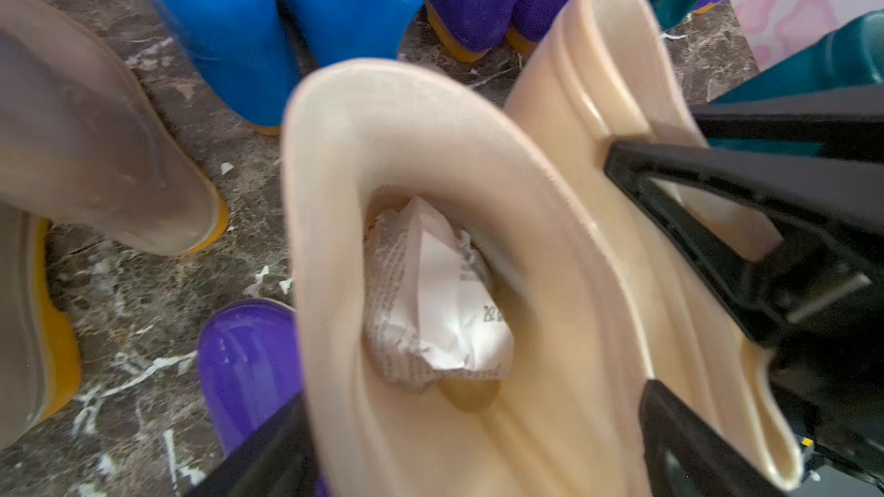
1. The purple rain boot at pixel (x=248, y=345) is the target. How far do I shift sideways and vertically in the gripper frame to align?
left 6.9 inches, then down 4.6 inches
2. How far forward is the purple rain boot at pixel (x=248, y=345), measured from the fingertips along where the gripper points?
4.8 inches
